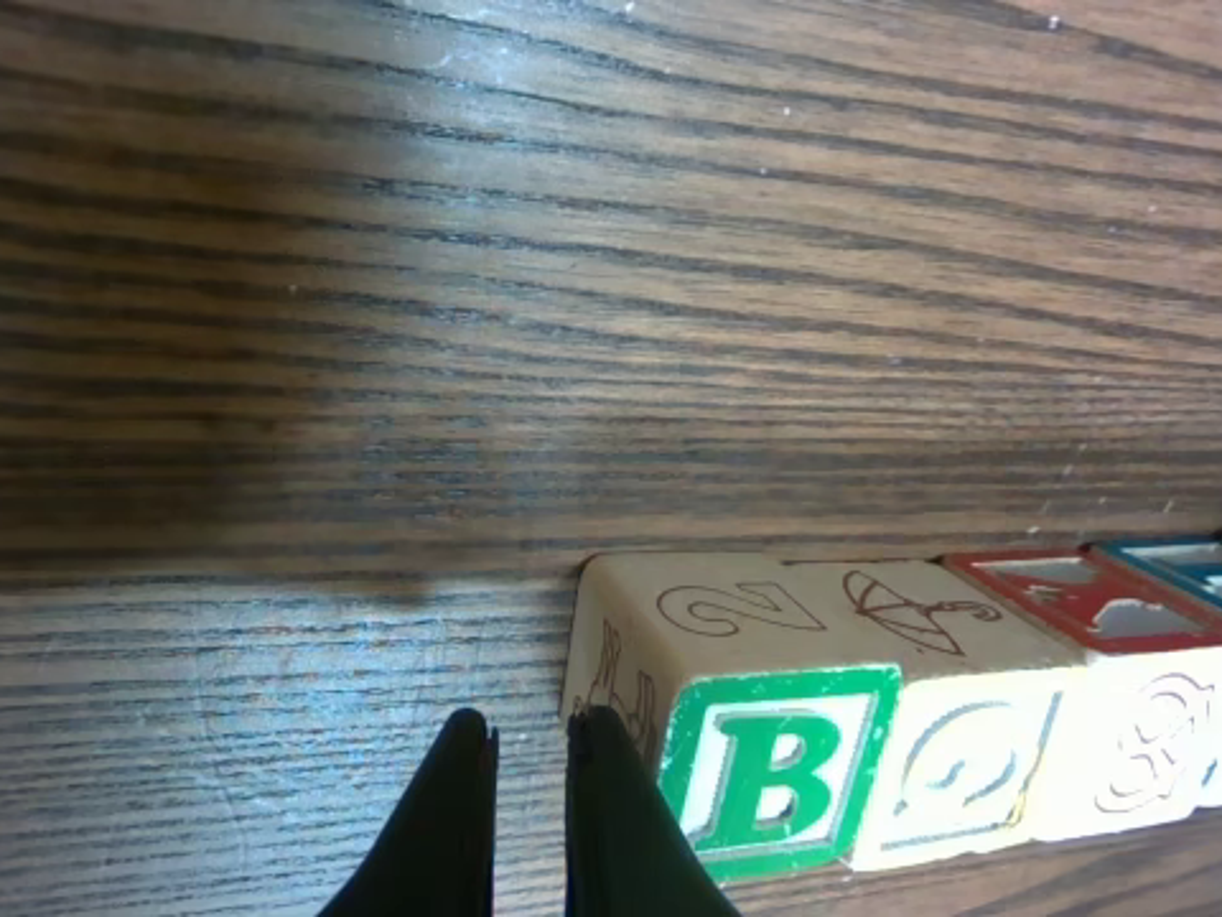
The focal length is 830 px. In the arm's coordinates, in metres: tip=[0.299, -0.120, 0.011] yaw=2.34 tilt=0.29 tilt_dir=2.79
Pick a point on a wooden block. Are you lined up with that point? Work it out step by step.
Wooden block: at (752, 650)
Going straight down, the gripper lands at: (473, 651)
Offset right in the picture: about 0.027 m
Offset up in the picture: about 0.012 m
Picture right, in the arm's axes = (cos(yaw), sin(yaw)) = (cos(2.34), sin(2.34)) = (-0.696, 0.718)
Picture up, in the arm's axes = (-sin(yaw), cos(yaw)) = (-0.718, -0.696)
Move = offset right * picture right + offset up * picture up = 0.027 * (-0.696, 0.718) + 0.012 * (-0.718, -0.696) = (-0.027, 0.011) m
Target = tip + move = (0.299, -0.120) + (-0.027, 0.011) = (0.272, -0.109) m
Length of the move = sqrt((-0.027)^2 + 0.011^2) = 0.029 m
Lined up (within 0.02 m)? 0.029 >= 0.02, so no
